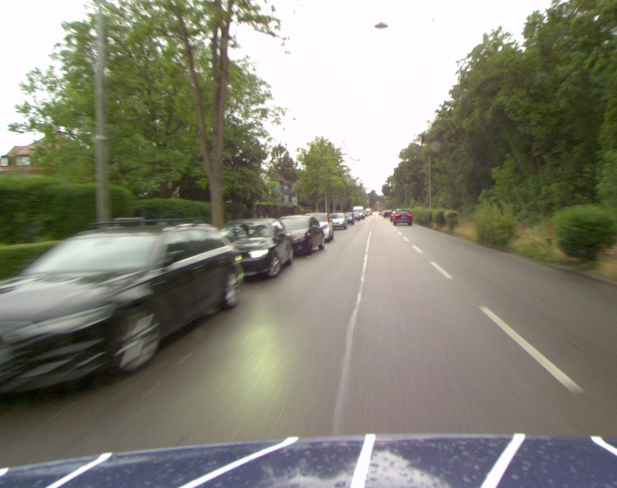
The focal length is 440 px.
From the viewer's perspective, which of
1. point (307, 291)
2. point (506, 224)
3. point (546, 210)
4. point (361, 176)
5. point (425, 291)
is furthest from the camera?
point (361, 176)

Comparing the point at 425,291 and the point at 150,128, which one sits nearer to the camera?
the point at 425,291

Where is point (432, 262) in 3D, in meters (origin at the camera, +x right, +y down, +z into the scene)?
(3.81, 0.57, 12.87)

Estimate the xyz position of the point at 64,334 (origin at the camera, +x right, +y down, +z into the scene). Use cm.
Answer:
(-200, 75, 414)

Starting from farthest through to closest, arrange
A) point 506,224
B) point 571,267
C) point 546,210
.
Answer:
point 546,210 > point 506,224 > point 571,267

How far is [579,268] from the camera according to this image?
10385 millimetres

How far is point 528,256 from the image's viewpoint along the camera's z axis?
13.0 m

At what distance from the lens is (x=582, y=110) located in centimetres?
2678

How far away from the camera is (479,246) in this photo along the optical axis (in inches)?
707

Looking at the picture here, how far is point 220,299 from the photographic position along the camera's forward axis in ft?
23.3

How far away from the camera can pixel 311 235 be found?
16350 millimetres

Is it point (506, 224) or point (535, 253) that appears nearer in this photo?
point (535, 253)

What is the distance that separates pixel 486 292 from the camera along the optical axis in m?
8.22

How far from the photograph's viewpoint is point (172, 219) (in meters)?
20.7

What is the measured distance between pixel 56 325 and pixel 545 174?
29.6m

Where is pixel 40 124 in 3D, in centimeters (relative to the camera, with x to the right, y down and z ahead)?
(-1996, -921, 3653)

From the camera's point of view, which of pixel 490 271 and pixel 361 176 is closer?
pixel 490 271

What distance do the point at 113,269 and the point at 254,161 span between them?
86.0 ft

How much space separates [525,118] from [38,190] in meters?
29.4

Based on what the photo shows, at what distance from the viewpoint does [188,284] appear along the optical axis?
6028 millimetres

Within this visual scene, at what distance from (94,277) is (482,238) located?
16.4 m

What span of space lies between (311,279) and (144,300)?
6311 millimetres

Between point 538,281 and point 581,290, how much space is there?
174 cm
